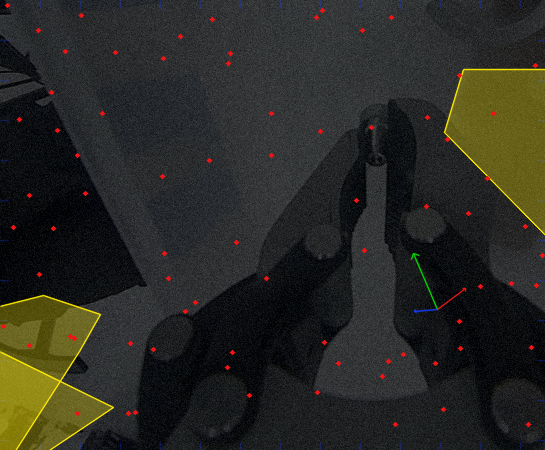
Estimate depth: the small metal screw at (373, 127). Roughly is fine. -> 118 mm
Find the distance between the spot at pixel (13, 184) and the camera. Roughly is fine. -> 788 mm
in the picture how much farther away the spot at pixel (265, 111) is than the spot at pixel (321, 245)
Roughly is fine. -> 113 mm
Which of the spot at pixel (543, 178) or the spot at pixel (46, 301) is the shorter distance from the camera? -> The spot at pixel (543, 178)
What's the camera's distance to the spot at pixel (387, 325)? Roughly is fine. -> 314 mm
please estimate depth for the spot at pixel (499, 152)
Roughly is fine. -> 169 mm
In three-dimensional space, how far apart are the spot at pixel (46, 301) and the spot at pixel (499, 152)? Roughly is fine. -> 946 mm
